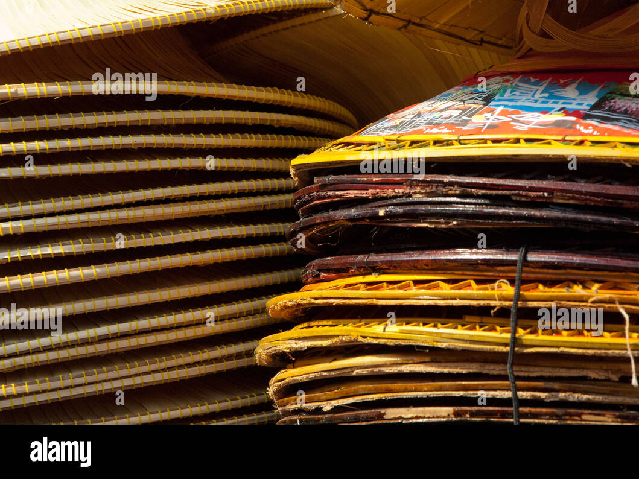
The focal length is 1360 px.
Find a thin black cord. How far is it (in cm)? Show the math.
Position in the image: (515, 332)
Edge pixels: (515, 424), (524, 245)
Apparent size = sqrt((524 - 515)^2 + (424 - 245)^2) = 179 px
Real size ≈ 9.0 cm
Distance = focal length * real size / apparent size = 1360 * 9.0 / 179 = 68.4 cm
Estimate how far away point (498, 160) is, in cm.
69.0
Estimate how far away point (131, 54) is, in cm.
83.5
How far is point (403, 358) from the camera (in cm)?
70.5
